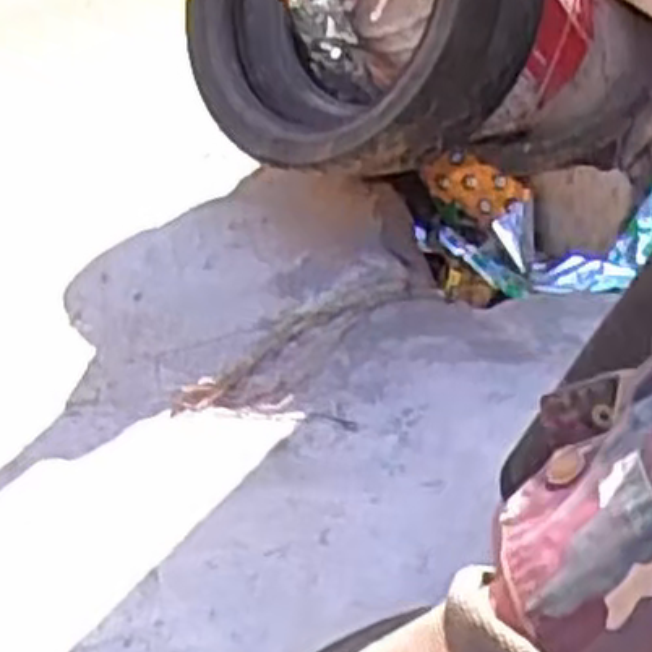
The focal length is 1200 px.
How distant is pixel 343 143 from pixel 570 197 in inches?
12.99

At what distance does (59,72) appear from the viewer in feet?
6.245

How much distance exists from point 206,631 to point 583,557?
0.626 metres

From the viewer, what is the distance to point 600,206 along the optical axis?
1.438 m

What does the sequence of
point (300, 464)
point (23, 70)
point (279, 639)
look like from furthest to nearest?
point (23, 70)
point (300, 464)
point (279, 639)

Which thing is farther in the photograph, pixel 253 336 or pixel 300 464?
pixel 253 336

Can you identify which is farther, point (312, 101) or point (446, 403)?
point (312, 101)

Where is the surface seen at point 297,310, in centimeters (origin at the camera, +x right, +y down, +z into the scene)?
(-2.9, -1.6, 125.7)

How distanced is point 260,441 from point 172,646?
9.17 inches

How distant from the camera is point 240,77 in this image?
1.356 m

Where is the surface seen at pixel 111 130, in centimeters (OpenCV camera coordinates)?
(-27.8, -25.6, 160.3)

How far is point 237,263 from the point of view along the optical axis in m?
1.337

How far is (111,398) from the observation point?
1198 millimetres

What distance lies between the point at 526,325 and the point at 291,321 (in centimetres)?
24.2

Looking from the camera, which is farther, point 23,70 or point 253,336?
point 23,70

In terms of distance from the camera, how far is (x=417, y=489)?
1.028 m

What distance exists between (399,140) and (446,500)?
40.9 centimetres

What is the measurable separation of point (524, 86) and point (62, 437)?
70.2 centimetres

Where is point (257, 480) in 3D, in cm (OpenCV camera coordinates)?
(-6.0, 13.8, 108.0)

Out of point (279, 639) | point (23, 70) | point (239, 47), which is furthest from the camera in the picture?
point (23, 70)

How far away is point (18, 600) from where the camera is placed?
102.6 cm

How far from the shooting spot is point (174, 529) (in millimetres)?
1063

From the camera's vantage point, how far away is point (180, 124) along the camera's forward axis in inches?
60.38
